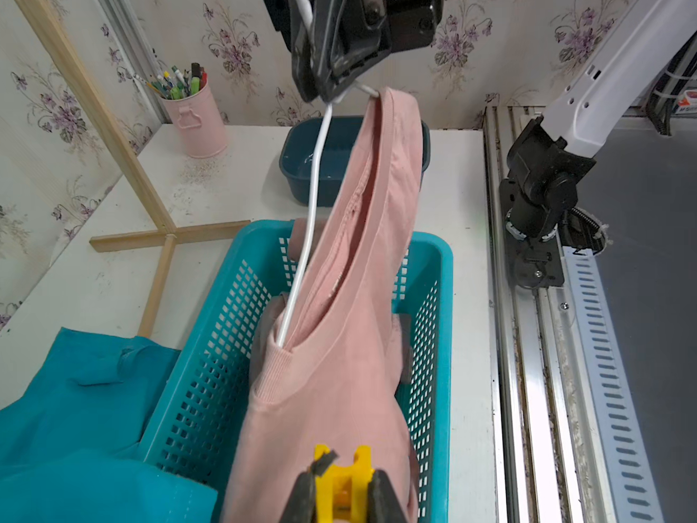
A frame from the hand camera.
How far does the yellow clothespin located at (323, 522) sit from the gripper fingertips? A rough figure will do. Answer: Looks like 1cm.
